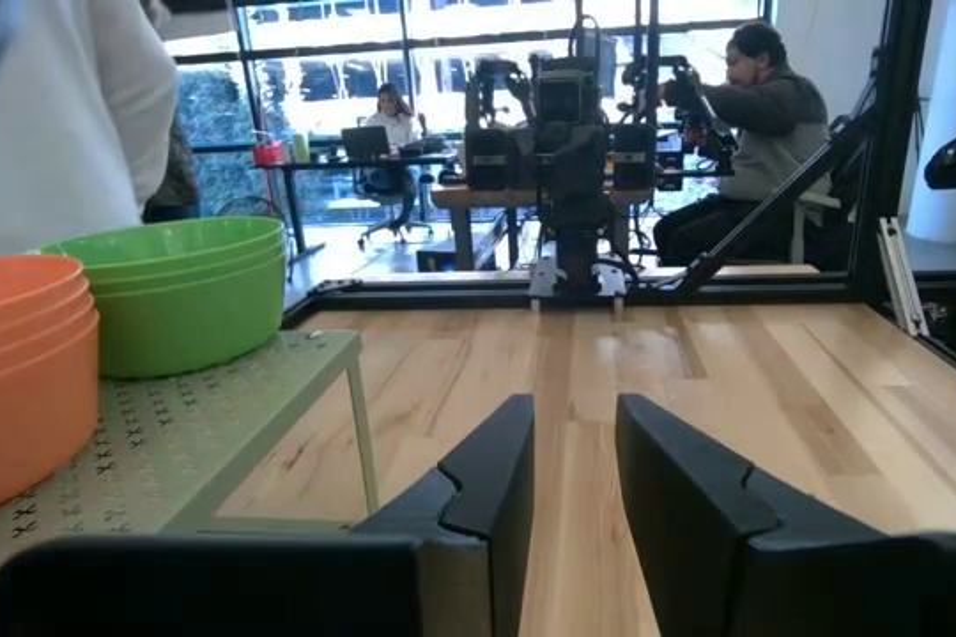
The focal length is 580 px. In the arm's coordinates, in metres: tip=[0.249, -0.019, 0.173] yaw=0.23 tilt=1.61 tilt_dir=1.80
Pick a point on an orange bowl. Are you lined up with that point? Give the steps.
Orange bowl: pixel (29, 407)
Going straight down, the gripper lands: below the picture
Gap right in the picture ≈ -0.173 m
Gap up in the picture ≈ 0.067 m
Picture right, in the arm's axes = (cos(yaw), sin(yaw)) = (cos(0.23), sin(0.23)) = (0.974, 0.228)
Picture up, in the arm's axes = (-sin(yaw), cos(yaw)) = (-0.228, 0.974)
Move = gap right × picture right + gap up × picture up = -0.173 × (0.974, 0.228) + 0.067 × (-0.228, 0.974) = (-0.184, 0.026) m
Target = tip + move = (0.249, -0.019) + (-0.184, 0.026) = (0.065, 0.007) m
Length of the move = √((-0.184)² + 0.026²) = 0.186 m
Lined up (within 0.02 m)? 0.186 ≥ 0.02, so no
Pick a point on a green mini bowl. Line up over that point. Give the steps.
Green mini bowl: pixel (119, 285)
Going straight down, the gripper lands: below the picture
Gap right in the picture ≈ -0.182 m
Gap up in the picture ≈ 0.134 m
Picture right, in the arm's axes = (cos(yaw), sin(yaw)) = (cos(0.23), sin(0.23)) = (0.974, 0.228)
Picture up, in the arm's axes = (-sin(yaw), cos(yaw)) = (-0.228, 0.974)
Move = gap right × picture right + gap up × picture up = -0.182 × (0.974, 0.228) + 0.134 × (-0.228, 0.974) = (-0.208, 0.089) m
Target = tip + move = (0.249, -0.019) + (-0.208, 0.089) = (0.041, 0.070) m
Length of the move = √((-0.208)² + 0.089²) = 0.226 m
Already lined up (within 0.02 m)? 0.226 ≥ 0.02, so no
